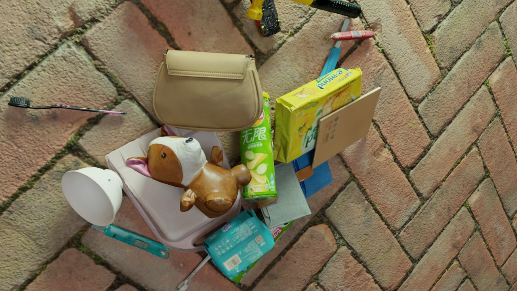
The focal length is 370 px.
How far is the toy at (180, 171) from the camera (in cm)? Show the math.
Edges: (151, 141), (234, 204)
Real span ≈ 18.8 cm
Span in the image = √((234 - 151)² + (204 - 141)²) = 104 px
Distance = focal length × real span / span in the image = 370 × 18.8 / 104 = 66.9 cm
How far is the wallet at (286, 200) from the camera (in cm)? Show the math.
Edges: (275, 165), (295, 219)
Real span ≈ 12.8 cm
Span in the image = √((295 - 275)² + (219 - 165)²) = 58 px
Distance = focal length × real span / span in the image = 370 × 12.8 / 58 = 81.7 cm
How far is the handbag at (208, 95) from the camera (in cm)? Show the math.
Edges: (152, 93), (262, 93)
Real span ≈ 20.7 cm
Span in the image = 262 - 152 = 110 px
Distance = focal length × real span / span in the image = 370 × 20.7 / 110 = 69.6 cm
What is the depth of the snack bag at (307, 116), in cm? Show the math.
Edges: (358, 68), (274, 159)
Real span ≈ 27.5 cm
Span in the image = √((358 - 274)² + (159 - 68)²) = 124 px
Distance = focal length × real span / span in the image = 370 × 27.5 / 124 = 82.1 cm
